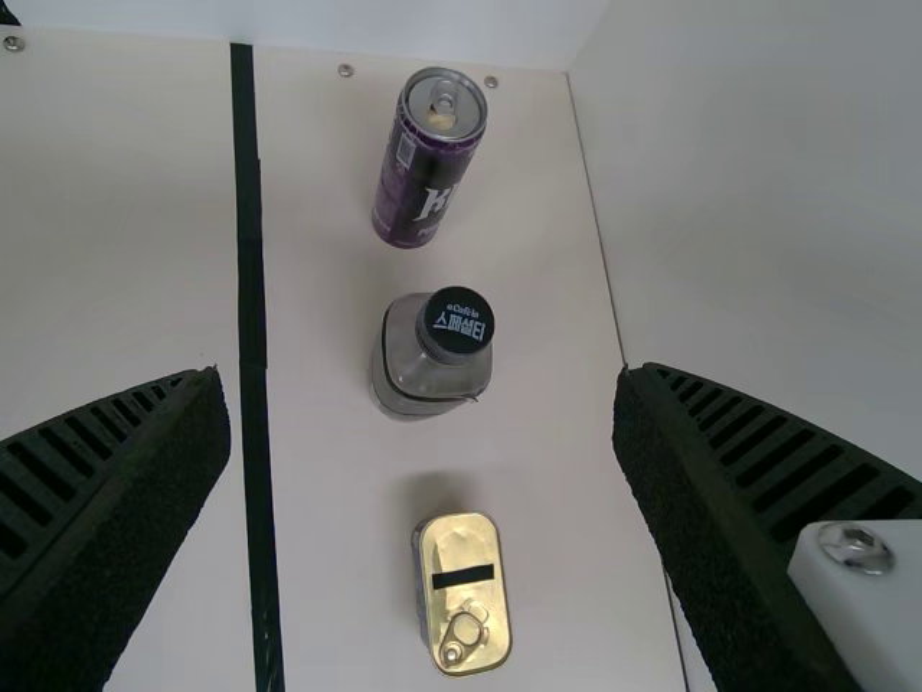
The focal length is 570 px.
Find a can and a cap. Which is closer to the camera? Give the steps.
Can: pixel (440, 121), depth: about 34.6 cm
Cap: pixel (455, 323), depth: about 29.6 cm
Comparison: 29.6 < 34.6
Closer: cap
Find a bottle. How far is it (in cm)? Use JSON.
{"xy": [434, 349], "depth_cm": 29.5}
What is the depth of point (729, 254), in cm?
39.1
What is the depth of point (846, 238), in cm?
31.1
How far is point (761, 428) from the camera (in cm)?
8.2
